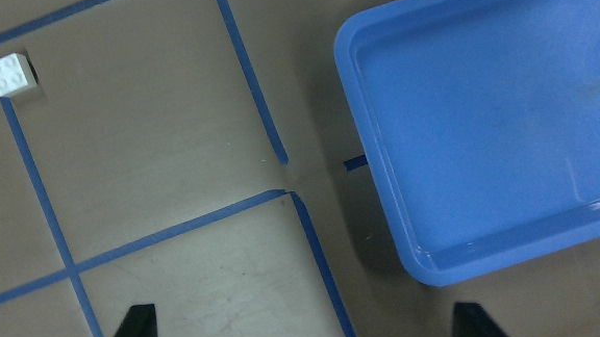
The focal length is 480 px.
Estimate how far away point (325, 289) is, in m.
0.48
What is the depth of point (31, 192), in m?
0.48
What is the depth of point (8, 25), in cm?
48.1
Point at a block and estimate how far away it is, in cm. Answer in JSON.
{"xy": [10, 74], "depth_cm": 46.9}
